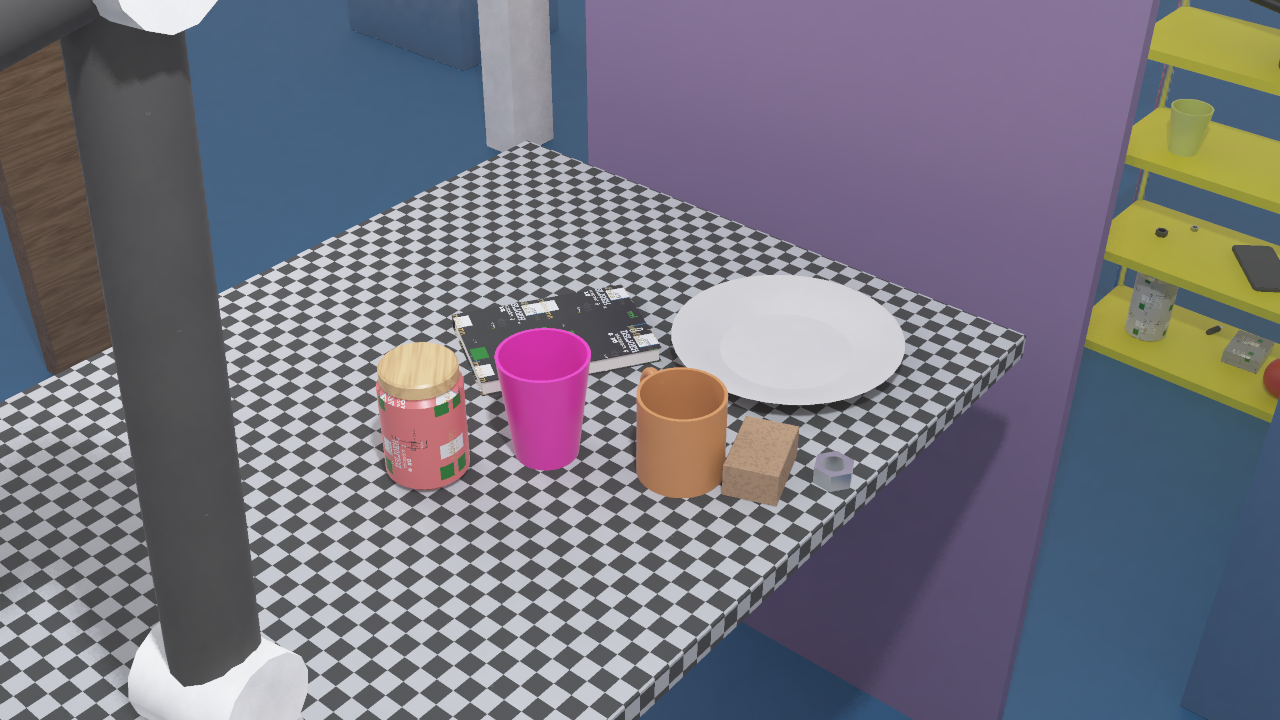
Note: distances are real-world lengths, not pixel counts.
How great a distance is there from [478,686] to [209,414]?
0.351 meters

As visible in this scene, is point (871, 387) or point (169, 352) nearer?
point (169, 352)

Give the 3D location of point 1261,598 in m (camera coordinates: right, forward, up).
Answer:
(0.803, 1.841, -0.308)

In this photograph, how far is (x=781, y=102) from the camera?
1.652 m

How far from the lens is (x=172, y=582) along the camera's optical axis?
83.1 cm

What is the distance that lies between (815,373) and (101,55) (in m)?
0.823

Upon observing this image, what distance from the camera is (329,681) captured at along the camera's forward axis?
1042 millimetres

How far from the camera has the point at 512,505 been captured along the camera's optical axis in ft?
3.951

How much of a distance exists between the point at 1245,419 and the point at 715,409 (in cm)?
167.9

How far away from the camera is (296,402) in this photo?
1.323m

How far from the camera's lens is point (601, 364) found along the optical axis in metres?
1.360

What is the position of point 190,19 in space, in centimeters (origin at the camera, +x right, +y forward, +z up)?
(-21.2, 67.1, 16.1)

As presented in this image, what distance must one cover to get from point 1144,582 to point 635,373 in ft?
3.965

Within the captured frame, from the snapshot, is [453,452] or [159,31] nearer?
[159,31]

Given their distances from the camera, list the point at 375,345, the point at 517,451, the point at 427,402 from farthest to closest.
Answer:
the point at 375,345, the point at 517,451, the point at 427,402

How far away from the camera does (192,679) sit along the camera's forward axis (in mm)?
870

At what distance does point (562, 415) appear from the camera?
3.951 feet

